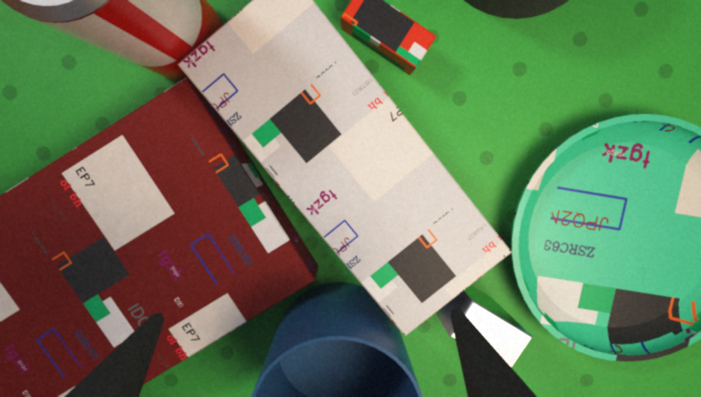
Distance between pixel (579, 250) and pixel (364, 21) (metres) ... 0.20
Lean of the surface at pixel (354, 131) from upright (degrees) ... 90
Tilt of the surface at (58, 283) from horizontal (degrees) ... 0
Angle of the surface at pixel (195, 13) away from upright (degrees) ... 0
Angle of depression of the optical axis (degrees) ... 84
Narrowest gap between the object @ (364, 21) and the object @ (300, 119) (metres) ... 0.01
